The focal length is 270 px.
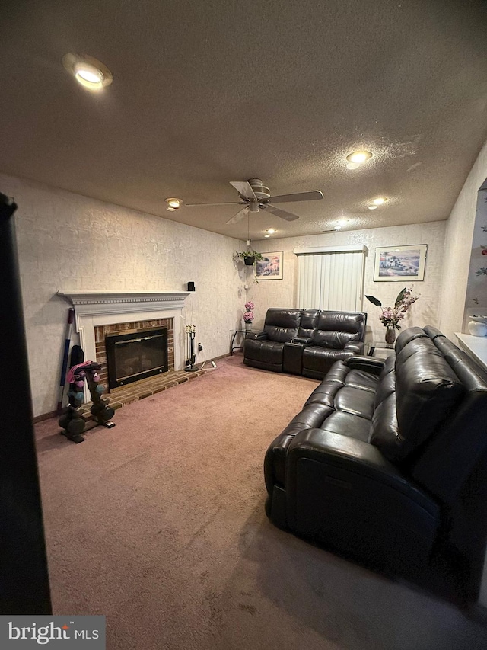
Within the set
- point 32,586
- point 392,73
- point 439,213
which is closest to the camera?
point 32,586

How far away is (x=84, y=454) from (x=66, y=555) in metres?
0.94

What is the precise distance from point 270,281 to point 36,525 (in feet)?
18.1

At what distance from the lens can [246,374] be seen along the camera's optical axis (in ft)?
14.6

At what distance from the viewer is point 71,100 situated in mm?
1482

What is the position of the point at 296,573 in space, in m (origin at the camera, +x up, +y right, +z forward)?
(-1.23, 0.26, 1.36)

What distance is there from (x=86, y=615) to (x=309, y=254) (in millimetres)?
5192

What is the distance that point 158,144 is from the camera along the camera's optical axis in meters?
1.93

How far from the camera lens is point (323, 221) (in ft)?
13.5

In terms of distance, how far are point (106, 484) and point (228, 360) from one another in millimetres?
3414

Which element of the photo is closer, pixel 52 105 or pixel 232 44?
pixel 232 44

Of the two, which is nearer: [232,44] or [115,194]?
[232,44]

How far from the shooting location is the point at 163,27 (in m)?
1.09

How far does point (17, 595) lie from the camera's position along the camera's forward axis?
0.44 meters

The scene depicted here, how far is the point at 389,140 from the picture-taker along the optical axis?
187 centimetres

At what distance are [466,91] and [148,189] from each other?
254 centimetres

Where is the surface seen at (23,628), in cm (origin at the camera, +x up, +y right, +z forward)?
(-60, -44, 55)

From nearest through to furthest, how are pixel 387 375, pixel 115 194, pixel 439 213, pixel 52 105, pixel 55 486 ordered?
1. pixel 52 105
2. pixel 55 486
3. pixel 387 375
4. pixel 115 194
5. pixel 439 213

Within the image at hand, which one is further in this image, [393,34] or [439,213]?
[439,213]

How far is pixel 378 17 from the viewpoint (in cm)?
104

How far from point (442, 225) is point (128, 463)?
5.00m

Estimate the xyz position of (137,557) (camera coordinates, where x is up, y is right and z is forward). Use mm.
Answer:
(-1215, -555, 1436)

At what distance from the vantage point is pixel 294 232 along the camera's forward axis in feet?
16.2
